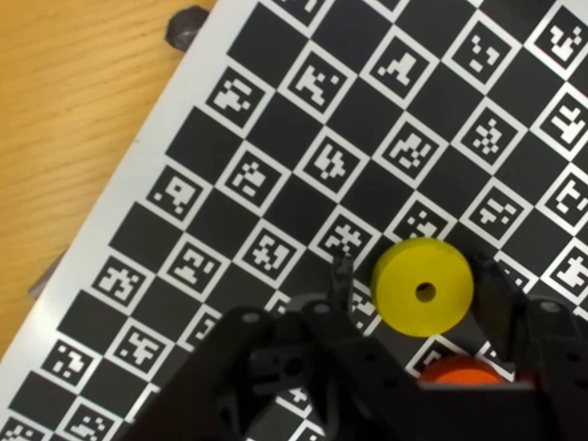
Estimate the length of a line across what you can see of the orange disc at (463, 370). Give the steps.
True span ≈ 2.6 cm
Edge pixels: (425, 370), (494, 370)
Apparent span = 494 − 425 = 69 px
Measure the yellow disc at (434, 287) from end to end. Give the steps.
True span ≈ 3.5 cm
Edge pixels: (372, 287), (473, 287)
Apparent span = 473 − 372 = 101 px
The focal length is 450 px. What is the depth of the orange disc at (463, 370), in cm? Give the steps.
Depth = focal length × true span / apparent span = 450 × 2.6 / 69 = 17.0 cm
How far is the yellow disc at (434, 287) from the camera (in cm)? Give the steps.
Depth = focal length × true span / apparent span = 450 × 3.5 / 101 = 15.6 cm
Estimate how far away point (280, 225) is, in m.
0.163
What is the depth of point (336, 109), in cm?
15.4
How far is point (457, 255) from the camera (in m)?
0.154
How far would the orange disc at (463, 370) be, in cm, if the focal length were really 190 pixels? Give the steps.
Depth = focal length × true span / apparent span = 190 × 2.6 / 69 = 7.2 cm
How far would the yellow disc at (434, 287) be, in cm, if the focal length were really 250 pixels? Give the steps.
Depth = focal length × true span / apparent span = 250 × 3.5 / 101 = 8.7 cm
